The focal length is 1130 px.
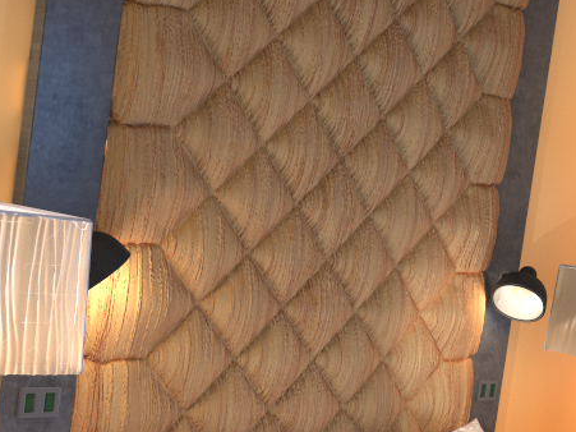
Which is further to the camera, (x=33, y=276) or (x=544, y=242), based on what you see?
(x=544, y=242)

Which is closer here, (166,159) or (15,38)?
(15,38)

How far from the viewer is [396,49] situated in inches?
132

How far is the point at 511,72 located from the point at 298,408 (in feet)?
4.35

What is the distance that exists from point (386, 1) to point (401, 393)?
3.98 feet

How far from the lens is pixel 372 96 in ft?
10.9

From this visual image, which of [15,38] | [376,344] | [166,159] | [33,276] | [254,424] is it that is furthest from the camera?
[376,344]

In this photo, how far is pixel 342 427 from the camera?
3.38m

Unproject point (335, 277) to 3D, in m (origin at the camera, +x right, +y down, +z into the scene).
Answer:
(0.14, 0.18, 3.31)

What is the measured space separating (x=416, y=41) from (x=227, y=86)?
714 mm

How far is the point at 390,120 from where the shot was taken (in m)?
3.40

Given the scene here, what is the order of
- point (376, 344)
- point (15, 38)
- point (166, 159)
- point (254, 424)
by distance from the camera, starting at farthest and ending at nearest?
1. point (376, 344)
2. point (254, 424)
3. point (166, 159)
4. point (15, 38)

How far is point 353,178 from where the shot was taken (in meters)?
3.33

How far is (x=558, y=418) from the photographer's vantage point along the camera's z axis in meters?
4.27

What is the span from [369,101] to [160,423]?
1.10 metres

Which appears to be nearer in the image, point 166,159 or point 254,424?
point 166,159

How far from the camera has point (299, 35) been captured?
312cm

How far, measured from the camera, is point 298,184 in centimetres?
317

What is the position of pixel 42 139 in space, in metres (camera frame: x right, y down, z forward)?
(-0.56, -0.17, 2.69)

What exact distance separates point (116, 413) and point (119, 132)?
0.69m

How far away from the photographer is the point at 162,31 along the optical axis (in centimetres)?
283

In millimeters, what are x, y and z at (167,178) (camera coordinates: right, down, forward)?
(-295, -91, 2860)

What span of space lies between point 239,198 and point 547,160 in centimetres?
147
